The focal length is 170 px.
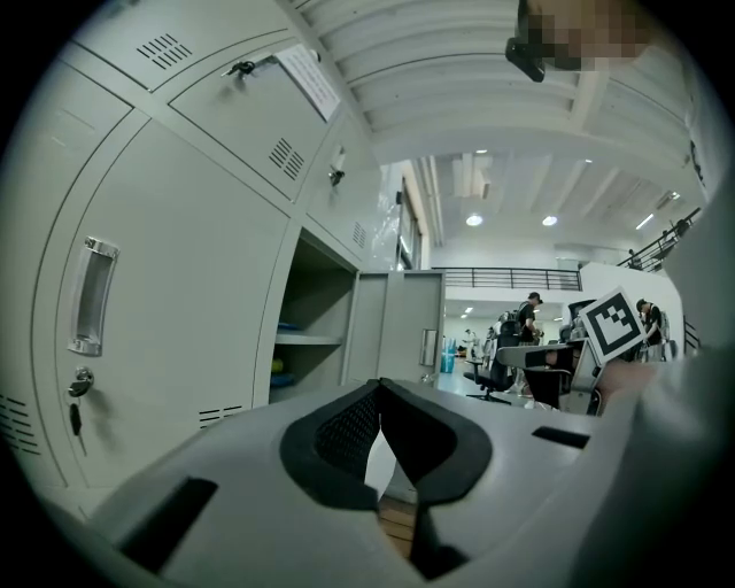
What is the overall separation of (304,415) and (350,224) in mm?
469

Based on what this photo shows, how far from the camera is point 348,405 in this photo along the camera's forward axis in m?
0.07

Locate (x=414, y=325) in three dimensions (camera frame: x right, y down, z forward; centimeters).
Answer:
(10.6, 8.0, 42.9)

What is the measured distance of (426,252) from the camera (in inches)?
229.58

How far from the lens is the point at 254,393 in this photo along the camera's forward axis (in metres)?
0.22

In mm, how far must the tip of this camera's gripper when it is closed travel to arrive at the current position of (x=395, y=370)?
341

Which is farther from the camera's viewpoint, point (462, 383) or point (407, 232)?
point (407, 232)

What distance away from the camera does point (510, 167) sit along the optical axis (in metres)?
2.91

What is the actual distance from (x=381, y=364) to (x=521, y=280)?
6.89 m

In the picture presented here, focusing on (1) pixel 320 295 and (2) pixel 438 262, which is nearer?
(1) pixel 320 295

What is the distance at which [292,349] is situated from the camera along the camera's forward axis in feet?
2.01

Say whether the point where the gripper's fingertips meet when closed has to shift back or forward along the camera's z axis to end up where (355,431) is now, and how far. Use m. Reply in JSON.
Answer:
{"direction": "back", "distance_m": 0.035}

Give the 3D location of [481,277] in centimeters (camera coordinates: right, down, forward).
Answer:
(384.3, -59.4, 550.6)

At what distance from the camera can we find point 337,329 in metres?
0.55

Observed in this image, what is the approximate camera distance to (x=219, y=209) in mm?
169

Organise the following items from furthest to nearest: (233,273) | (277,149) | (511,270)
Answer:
(511,270) > (277,149) > (233,273)

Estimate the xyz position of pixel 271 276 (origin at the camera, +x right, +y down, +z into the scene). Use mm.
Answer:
(-161, -29, 254)

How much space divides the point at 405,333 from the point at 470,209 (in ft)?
19.14

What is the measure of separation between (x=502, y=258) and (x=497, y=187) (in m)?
2.57

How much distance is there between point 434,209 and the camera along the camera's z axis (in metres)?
4.99

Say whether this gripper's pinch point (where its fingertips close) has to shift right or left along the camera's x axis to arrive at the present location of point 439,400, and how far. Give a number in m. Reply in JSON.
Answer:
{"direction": "right", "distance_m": 0.026}

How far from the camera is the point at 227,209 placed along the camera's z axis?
0.18m

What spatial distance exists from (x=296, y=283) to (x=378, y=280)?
0.38 meters

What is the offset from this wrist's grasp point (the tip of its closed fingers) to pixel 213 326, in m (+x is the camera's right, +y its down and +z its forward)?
(-0.209, -0.012, 0.062)

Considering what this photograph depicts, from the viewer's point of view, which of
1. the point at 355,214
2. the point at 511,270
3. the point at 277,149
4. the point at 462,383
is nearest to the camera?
the point at 277,149

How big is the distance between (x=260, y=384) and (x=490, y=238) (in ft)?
23.19

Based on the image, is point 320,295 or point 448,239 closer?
point 320,295
